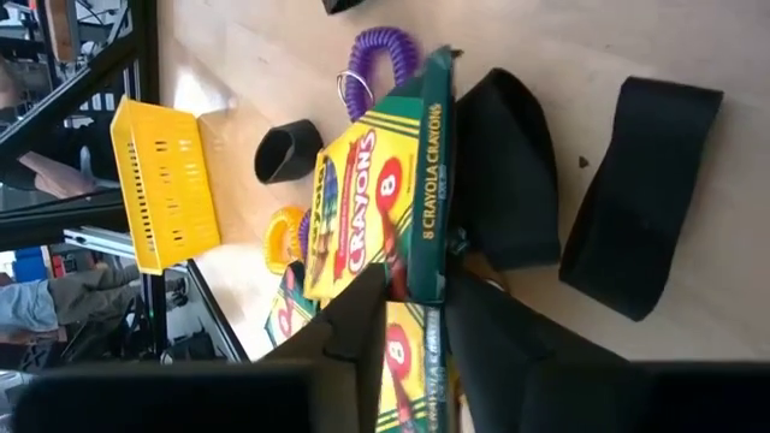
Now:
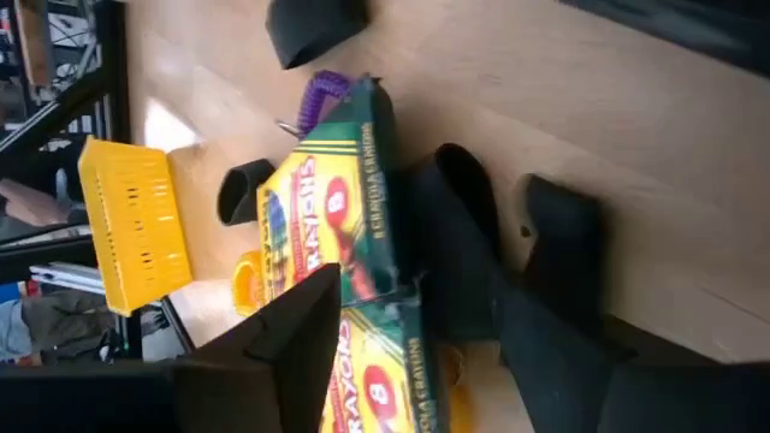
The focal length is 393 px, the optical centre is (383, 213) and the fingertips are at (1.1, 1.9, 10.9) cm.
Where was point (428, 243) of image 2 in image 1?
[482, 175]
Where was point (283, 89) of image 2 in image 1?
[327, 40]
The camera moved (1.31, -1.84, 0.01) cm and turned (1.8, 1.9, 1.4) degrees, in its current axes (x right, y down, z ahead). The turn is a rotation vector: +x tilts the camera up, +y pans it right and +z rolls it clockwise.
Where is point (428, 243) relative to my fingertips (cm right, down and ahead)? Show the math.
In image 1: (482, 175)
Lens distortion: small
Corrected for the turn = (482, 175) rotated by (-1.8, -1.9, -1.4) degrees = (467, 185)
Shift in y = 185 − 243 = -58 px
Pixels from centre = 185 − 213 = -28 px
Depth = (focal length × move down − pixels from centre × move ahead) ÷ shift = (393 × (-1.84) − (-28) × 0.01) ÷ (-58) = (-723.12 − (-0.28)) ÷ (-58) = -722.84 ÷ (-58) = 12.5 cm
Right of the camera = (x − centre x) × depth ÷ focal length = (428 − 383) × 12.5 ÷ 393 = 1.4 cm
Down from the camera = (y − centre y) × depth ÷ focal length = (243 − 213) × 12.5 ÷ 393 = 1.0 cm
From the fingertips = (right, down, depth) − fingertips = (1.4, 1.0, 12.5) − (1.1, 1.9, 10.9) = (0.3, -0.9, 1.6) cm
Would the fingertips close on that exact spot? no
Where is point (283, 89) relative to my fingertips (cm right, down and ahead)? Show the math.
In image 1: (327, 40)
Lens distortion: small
Corrected for the turn = (327, 40) rotated by (-1.8, -1.9, -1.4) degrees = (310, 55)
Shift in y = 55 − 89 = -34 px
Pixels from centre = 55 − 213 = -158 px
Depth = (focal length × move down − pixels from centre × move ahead) ÷ shift = (393 × (-1.84) − (-158) × 0.01) ÷ (-34) = (-723.12 − (-1.58)) ÷ (-34) = -721.54 ÷ (-34) = 21.2 cm
Right of the camera = (x − centre x) × depth ÷ focal length = (283 − 383) × 21.2 ÷ 393 = -5.4 cm
Down from the camera = (y − centre y) × depth ÷ focal length = (89 − 213) × 21.2 ÷ 393 = -6.7 cm
From the fingertips = (right, down, depth) − fingertips = (-5.4, -6.7, 21.2) − (1.1, 1.9, 10.9) = (-6.5, -8.6, 10.3) cm
Would the fingertips close on that exact spot? no
